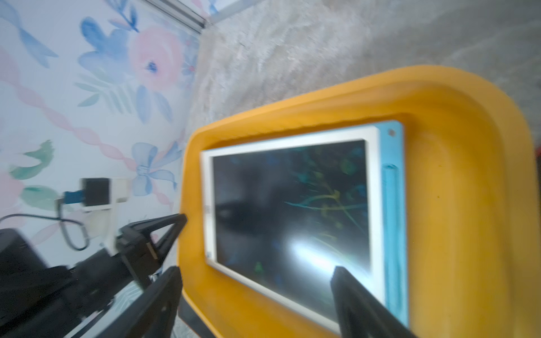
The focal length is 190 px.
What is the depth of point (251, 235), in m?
0.268
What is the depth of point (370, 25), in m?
0.206
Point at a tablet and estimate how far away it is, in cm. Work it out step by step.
Position in the image: (296, 202)
Endpoints: (301, 135), (308, 317)
Size in the image = sqrt((308 - 301)^2 + (317 - 135)^2) = 182 px
Real size: about 19.2 cm
Distance from the camera = focal length * real size / size in the image = 190 * 19.2 / 182 = 20.0 cm
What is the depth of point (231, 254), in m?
0.297
